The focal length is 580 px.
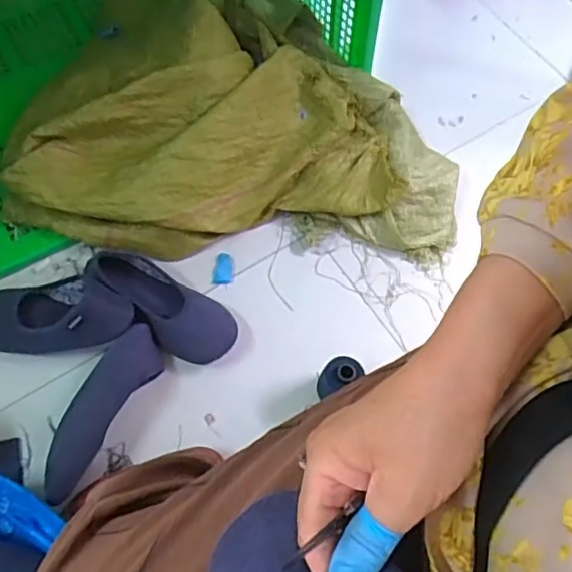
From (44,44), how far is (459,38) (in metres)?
0.841

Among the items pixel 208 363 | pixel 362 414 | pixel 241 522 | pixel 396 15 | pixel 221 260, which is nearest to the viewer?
pixel 362 414

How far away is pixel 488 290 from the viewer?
0.277 metres

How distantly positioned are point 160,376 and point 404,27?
0.841 meters

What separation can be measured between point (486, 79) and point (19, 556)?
113.8 cm

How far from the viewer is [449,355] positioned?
263mm

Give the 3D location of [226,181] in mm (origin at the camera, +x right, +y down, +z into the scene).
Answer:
(-93, -165, 923)

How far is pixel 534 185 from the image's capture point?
11.92 inches

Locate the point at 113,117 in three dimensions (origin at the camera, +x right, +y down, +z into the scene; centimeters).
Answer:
(-25.9, -25.3, 88.3)

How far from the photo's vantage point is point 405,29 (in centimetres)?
116.8

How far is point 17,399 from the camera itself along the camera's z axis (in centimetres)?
86.2

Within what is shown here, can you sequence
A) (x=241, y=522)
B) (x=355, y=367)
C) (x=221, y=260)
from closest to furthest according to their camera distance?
(x=241, y=522) → (x=355, y=367) → (x=221, y=260)

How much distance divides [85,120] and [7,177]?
143mm

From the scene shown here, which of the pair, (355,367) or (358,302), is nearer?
(355,367)

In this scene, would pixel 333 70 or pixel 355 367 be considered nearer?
pixel 355 367

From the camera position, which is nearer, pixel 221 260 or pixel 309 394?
pixel 309 394

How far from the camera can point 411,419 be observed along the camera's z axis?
0.826 ft

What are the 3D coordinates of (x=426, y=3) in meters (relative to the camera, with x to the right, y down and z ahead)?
(0.288, -0.580, 1.173)

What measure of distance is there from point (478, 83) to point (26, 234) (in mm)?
894

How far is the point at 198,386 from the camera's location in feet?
2.782

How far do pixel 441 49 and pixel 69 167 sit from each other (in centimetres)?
78.7

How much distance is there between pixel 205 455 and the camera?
2.539ft

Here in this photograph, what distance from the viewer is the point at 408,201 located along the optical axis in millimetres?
947
